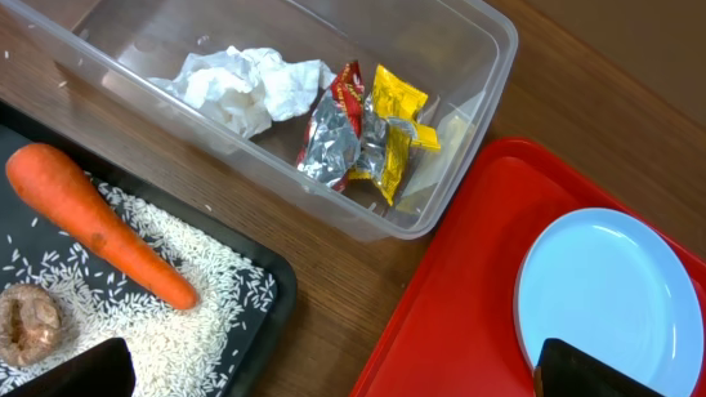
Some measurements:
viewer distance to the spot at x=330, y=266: 32.9 centimeters.
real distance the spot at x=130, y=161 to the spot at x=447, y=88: 26.9 centimeters.
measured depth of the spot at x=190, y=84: 28.0 centimeters.
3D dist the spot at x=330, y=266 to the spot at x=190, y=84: 16.7 centimeters.
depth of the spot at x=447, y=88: 37.5 centimeters.
